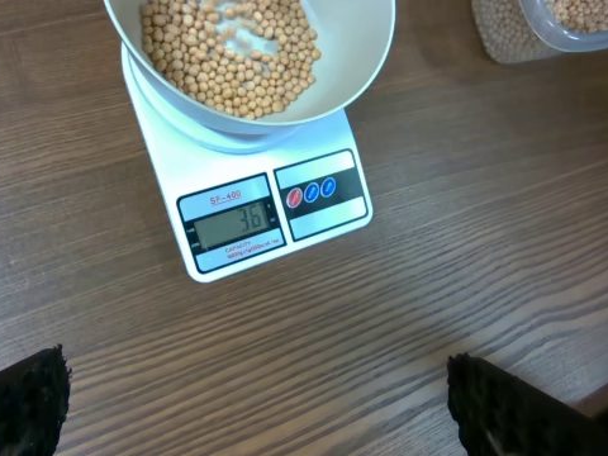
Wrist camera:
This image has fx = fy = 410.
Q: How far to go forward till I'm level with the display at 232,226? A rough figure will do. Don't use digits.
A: Nineteen centimetres
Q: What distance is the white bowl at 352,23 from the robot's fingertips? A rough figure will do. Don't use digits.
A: Twenty-five centimetres
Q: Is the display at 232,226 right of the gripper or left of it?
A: Left
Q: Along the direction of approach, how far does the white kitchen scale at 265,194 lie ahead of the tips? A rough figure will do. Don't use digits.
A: Twenty-one centimetres
